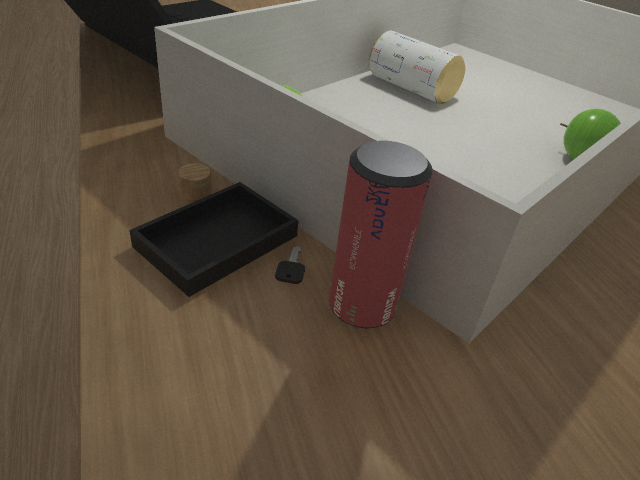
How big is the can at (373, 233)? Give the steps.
Real span ≈ 13.7 cm
Edge pixels: (351, 324), (396, 142)
Span in the image = sqrt((396 - 351)^2 + (324 - 142)^2) = 187 px
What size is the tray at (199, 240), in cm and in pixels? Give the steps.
Real span ≈ 12.0 cm
Edge pixels: (154, 266), (269, 201)
Span in the image = sqrt((269 - 154)^2 + (266 - 201)^2) = 132 px
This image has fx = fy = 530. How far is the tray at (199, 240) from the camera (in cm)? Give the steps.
Depth = focal length * real span / span in the image = 530 * 12.0 / 132 = 48.2 cm
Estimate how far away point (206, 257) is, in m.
0.443
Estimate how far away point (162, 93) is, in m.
0.565
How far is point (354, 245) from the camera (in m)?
0.355
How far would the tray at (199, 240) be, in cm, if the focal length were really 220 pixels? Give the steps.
Depth = focal length * real span / span in the image = 220 * 12.0 / 132 = 20.0 cm
